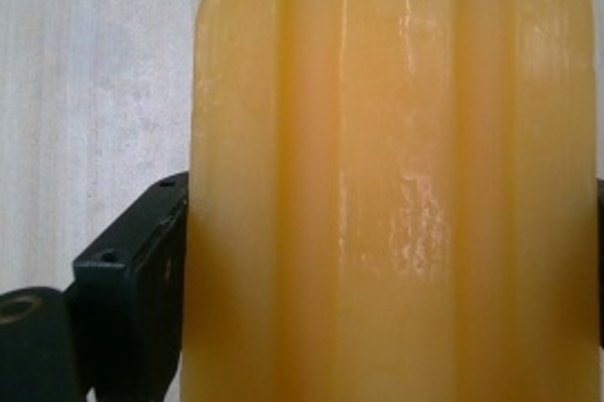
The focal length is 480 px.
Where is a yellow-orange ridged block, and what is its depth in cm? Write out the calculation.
Position in the image: (391, 267)
Edge pixels: (192, 192), (594, 192)
Apparent size = 594 - 192 = 402 px
True size: about 6.3 cm
Depth = focal length * true size / apparent size = 480 * 6.3 / 402 = 7.5 cm
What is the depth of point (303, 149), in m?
0.075
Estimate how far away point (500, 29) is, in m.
0.076
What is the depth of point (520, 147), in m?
0.074
